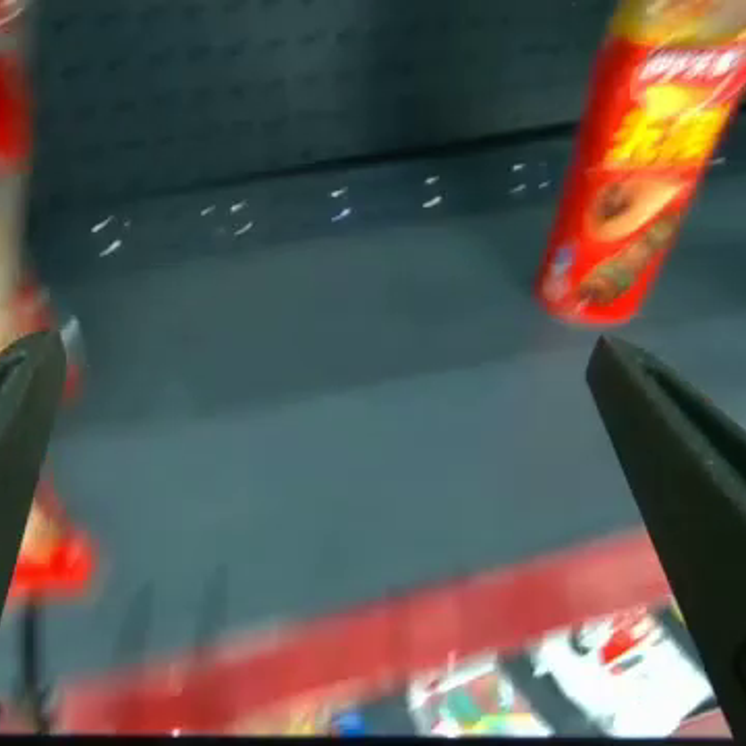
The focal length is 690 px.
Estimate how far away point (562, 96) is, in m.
0.49
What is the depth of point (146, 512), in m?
0.31
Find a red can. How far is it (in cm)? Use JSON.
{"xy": [639, 154], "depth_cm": 35.3}
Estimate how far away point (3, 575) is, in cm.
9.8
